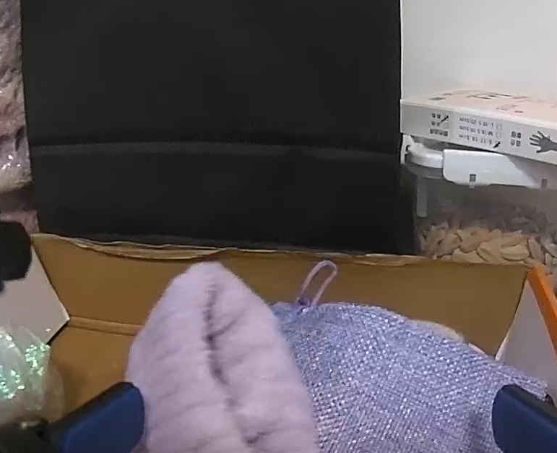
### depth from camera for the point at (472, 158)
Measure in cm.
About 28.2 cm

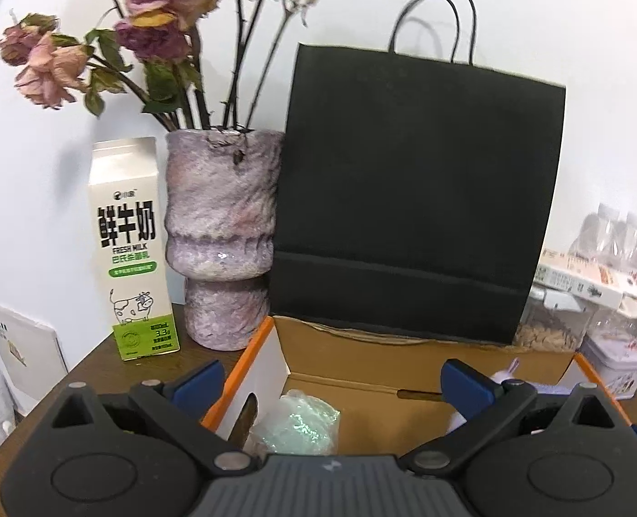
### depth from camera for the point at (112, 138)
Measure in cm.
About 42.6 cm

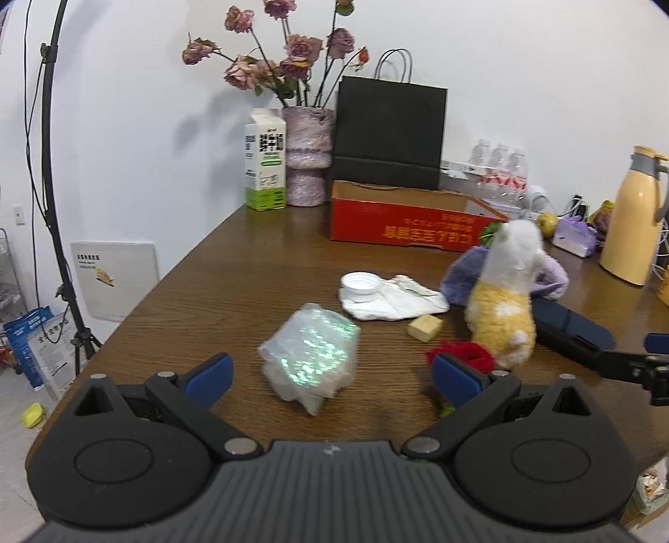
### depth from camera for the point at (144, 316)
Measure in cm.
About 27.8 cm

